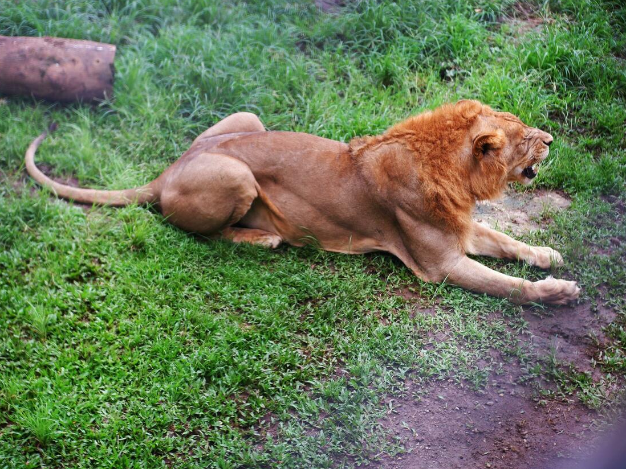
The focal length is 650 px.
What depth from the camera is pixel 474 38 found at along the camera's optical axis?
242 inches

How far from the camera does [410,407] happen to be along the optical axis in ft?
12.1

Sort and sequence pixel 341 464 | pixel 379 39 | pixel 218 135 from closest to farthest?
pixel 341 464
pixel 218 135
pixel 379 39

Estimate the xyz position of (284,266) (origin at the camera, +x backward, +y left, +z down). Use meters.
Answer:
(-4.71, 0.20, 0.23)

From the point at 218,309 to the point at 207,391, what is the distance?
0.73 m

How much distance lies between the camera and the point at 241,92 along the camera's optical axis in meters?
6.01

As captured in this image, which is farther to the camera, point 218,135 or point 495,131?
point 218,135

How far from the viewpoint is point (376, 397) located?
373 cm

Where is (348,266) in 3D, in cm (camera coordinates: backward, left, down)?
(-470, -26, 23)

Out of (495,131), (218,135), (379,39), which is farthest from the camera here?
(379,39)

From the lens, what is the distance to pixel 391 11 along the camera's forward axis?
644 centimetres

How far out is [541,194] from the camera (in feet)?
16.7

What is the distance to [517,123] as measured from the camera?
448cm

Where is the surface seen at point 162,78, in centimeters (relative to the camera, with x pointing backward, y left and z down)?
(-625, 145, -151)

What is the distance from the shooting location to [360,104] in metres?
5.83

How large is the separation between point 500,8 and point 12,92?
4.86 metres

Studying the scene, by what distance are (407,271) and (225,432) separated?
1740mm

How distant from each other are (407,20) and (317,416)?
169 inches

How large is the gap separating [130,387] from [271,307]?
1.04 meters

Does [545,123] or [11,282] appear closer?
[11,282]

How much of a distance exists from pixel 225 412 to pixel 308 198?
1.66 m

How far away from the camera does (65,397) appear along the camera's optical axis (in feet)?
12.5

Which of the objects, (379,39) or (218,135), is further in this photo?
(379,39)
